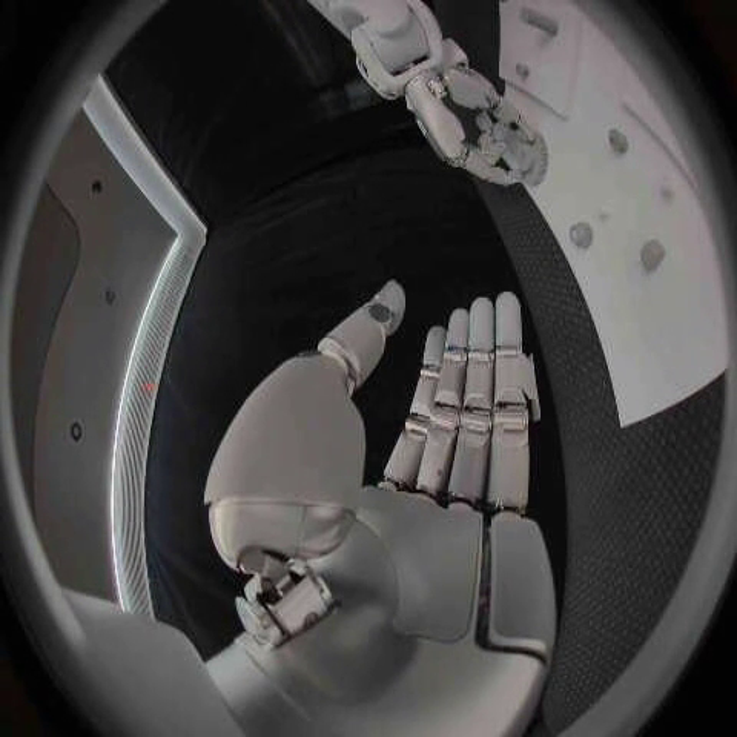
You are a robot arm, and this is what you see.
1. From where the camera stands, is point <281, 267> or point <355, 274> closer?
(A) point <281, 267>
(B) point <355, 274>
(B) point <355, 274>
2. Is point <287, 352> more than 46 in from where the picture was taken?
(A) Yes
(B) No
(B) No
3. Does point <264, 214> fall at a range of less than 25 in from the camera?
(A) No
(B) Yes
(A) No
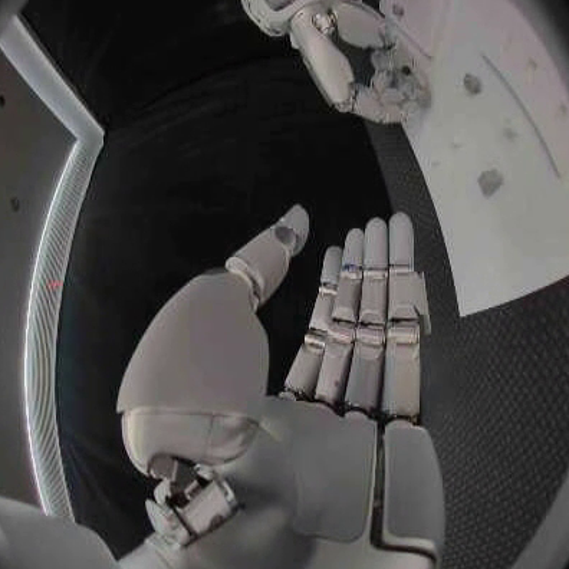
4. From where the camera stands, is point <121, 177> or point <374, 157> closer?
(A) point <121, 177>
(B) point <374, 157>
(B) point <374, 157>
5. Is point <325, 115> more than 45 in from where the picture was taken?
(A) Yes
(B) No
(B) No
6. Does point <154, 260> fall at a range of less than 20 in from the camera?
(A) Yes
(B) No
(B) No
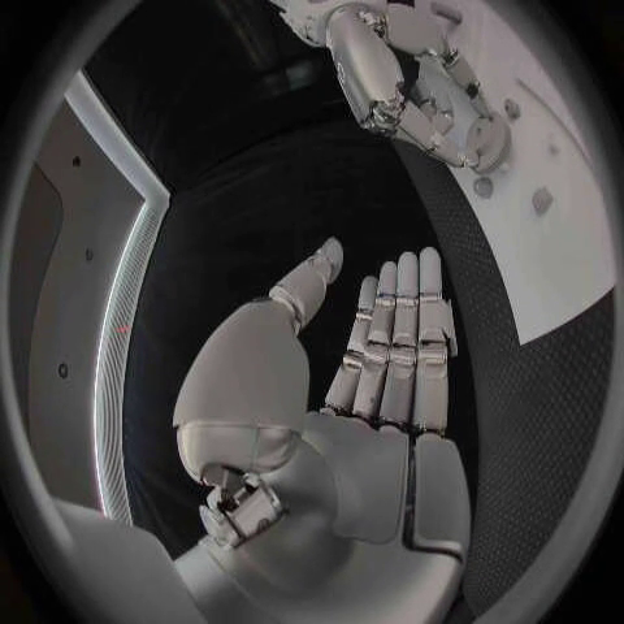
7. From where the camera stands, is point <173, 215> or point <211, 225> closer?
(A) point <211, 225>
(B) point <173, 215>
(A) point <211, 225>
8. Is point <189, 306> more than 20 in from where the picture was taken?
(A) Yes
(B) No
(A) Yes
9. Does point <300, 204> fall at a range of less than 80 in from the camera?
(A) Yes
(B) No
(A) Yes
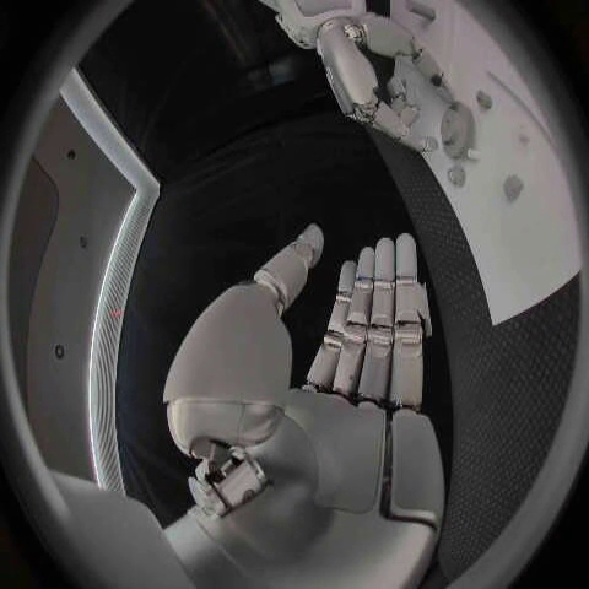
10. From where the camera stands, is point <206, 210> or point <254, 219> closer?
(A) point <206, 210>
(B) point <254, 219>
(B) point <254, 219>
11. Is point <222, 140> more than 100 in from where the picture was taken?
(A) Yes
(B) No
(B) No
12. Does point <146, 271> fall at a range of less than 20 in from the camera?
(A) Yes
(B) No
(B) No
